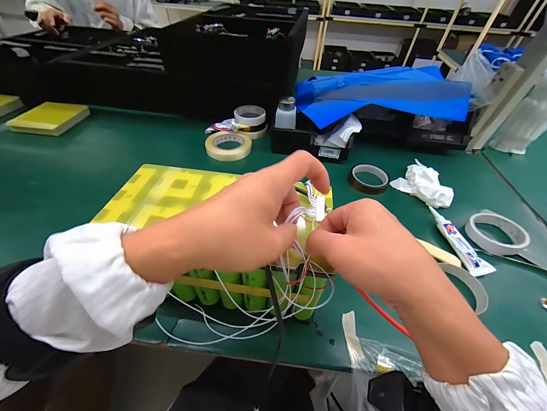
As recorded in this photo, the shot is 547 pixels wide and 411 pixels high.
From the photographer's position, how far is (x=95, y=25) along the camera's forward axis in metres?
1.141

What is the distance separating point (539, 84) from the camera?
55.0 cm

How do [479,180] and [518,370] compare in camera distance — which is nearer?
[518,370]

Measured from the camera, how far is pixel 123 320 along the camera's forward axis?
132 millimetres

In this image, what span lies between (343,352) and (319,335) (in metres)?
0.036

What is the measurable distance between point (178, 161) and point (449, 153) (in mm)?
897

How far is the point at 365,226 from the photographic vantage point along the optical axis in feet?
0.586

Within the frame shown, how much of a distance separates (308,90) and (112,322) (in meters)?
0.738

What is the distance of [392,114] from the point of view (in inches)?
27.76

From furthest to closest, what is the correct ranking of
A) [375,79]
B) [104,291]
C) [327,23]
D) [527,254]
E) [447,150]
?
[327,23] → [375,79] → [447,150] → [527,254] → [104,291]

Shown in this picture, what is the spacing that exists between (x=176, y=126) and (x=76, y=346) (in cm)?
83.9

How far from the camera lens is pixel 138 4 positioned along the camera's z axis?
1.097 metres

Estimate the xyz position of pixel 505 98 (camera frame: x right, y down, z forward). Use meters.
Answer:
(0.550, -0.253, 0.551)

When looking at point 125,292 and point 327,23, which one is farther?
point 327,23

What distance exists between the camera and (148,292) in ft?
0.471

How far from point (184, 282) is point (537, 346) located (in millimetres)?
484

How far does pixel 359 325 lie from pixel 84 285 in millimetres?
336

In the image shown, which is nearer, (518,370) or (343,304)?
(518,370)

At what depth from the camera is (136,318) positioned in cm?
13.8

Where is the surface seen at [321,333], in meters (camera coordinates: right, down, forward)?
(0.067, 0.180, 0.326)

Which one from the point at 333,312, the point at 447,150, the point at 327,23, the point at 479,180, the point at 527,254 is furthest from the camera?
the point at 327,23

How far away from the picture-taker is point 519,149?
642mm

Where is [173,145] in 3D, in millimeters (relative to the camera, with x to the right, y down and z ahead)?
(-377, -226, 876)
